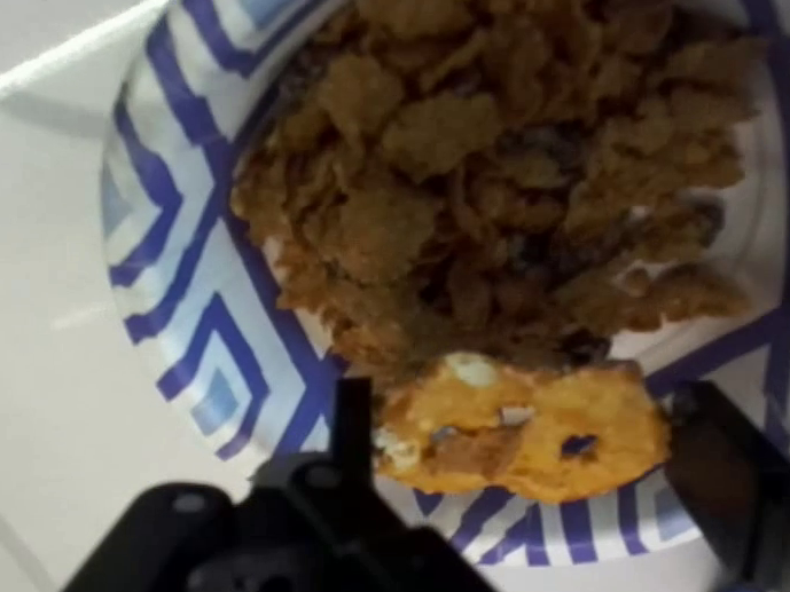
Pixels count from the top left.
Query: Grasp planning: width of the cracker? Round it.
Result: 3 centimeters
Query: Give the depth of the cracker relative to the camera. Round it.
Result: 15 centimeters
